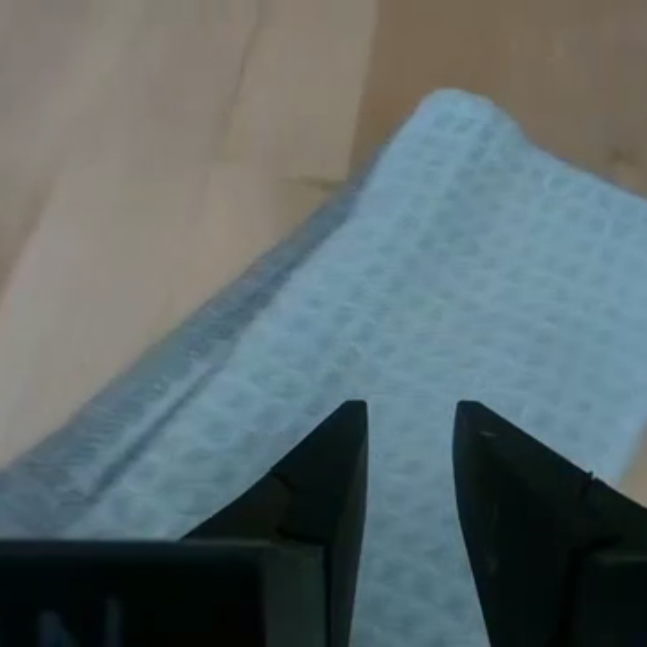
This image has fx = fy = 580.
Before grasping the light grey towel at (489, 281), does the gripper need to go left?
No
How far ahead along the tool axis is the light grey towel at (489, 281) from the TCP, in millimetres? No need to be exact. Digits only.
58
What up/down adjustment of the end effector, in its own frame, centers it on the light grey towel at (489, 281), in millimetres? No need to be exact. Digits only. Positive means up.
+13
